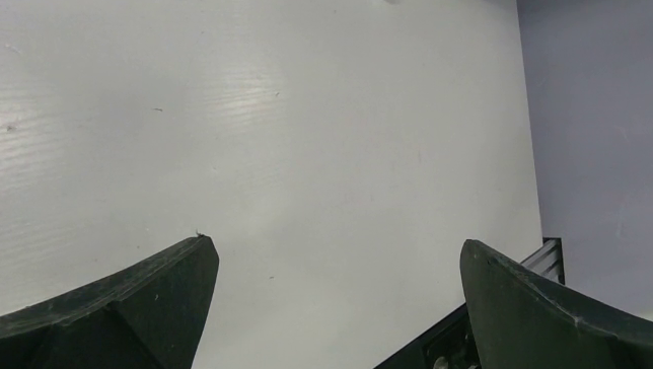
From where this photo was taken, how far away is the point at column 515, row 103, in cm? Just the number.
68.7

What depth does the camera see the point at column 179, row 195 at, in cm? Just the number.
34.7

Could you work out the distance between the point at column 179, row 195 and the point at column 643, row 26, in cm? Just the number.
69.8

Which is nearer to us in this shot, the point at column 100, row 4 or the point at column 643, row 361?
point at column 643, row 361

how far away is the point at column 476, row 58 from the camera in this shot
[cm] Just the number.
61.3

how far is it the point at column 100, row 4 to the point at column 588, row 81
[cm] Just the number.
69.9

